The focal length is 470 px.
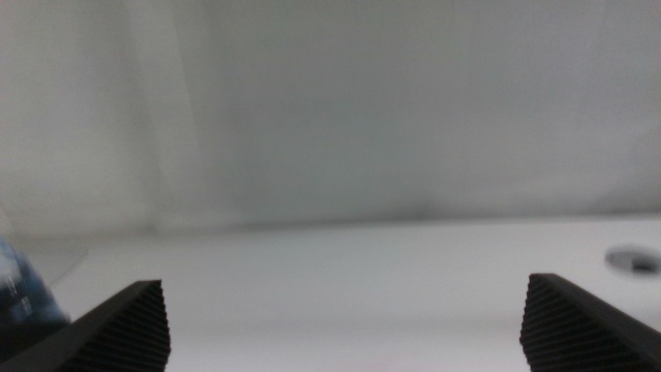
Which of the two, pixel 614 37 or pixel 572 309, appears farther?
pixel 614 37

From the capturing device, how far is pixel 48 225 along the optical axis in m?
0.679

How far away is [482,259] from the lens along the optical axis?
511mm

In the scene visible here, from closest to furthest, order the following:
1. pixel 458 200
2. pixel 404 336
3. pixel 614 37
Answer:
pixel 404 336 < pixel 614 37 < pixel 458 200

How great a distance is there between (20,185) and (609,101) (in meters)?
0.769

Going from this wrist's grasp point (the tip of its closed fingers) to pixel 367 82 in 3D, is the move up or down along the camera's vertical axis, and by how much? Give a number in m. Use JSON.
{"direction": "up", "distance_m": 0.156}

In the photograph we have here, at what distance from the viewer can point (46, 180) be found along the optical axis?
64.5 centimetres

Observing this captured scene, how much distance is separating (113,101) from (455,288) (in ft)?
1.523

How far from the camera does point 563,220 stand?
56.9 centimetres

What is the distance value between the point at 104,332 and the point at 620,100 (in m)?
0.608

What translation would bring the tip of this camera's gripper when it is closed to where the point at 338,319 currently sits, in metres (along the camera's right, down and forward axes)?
(0.001, 0.096, 0.330)

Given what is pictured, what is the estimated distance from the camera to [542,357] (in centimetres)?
11.0

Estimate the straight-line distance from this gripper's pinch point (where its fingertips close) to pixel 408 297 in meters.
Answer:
0.366

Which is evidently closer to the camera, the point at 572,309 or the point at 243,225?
the point at 572,309

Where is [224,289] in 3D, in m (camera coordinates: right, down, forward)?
(-0.115, 0.112, 0.510)

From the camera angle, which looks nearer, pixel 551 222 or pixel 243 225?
pixel 551 222

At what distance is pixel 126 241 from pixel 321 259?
27.7cm

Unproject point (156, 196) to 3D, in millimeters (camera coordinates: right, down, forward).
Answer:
(-239, 14, 644)

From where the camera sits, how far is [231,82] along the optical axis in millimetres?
574

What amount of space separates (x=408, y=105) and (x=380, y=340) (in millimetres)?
282

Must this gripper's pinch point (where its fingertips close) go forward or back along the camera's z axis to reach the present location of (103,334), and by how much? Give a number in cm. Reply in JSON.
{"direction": "back", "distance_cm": 2.8}

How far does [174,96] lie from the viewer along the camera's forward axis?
22.99 inches

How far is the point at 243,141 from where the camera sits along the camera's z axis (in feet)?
1.979

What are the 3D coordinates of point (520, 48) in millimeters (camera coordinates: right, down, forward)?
(213, -156, 529)

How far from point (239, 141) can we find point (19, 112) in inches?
11.18

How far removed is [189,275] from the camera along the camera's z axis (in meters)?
0.541

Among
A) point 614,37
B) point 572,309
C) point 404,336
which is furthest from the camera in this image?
point 614,37
